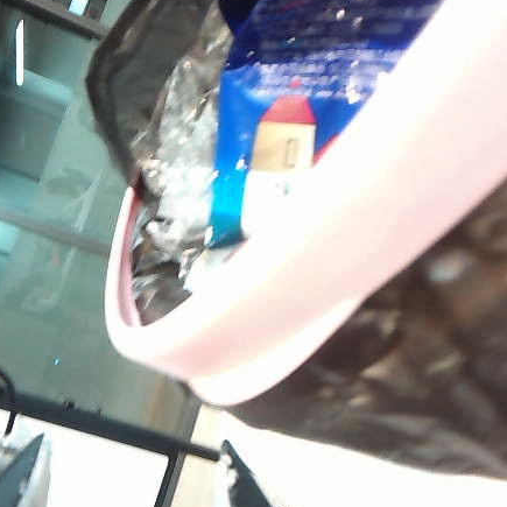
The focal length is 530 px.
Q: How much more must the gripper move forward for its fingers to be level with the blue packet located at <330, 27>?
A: That'd be 0.062 metres.
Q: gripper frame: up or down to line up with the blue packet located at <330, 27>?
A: You'd move up.
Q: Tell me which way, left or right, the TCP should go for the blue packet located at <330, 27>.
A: Going by the photo, right.
